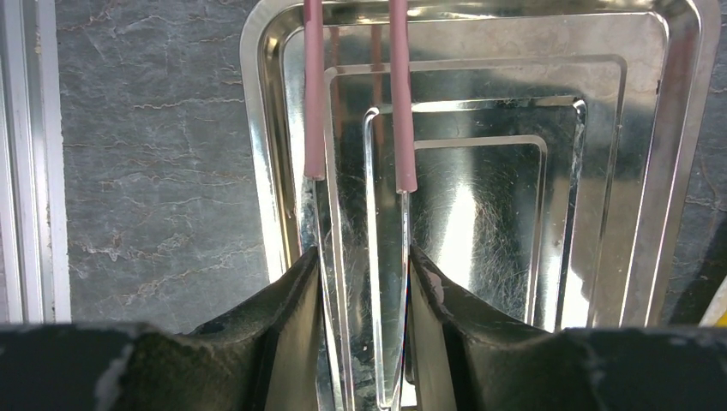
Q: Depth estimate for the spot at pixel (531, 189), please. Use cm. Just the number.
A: 23.2
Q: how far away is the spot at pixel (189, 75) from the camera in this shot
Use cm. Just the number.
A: 20.5
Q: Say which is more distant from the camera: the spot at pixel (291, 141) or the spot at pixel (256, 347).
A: spot at pixel (291, 141)
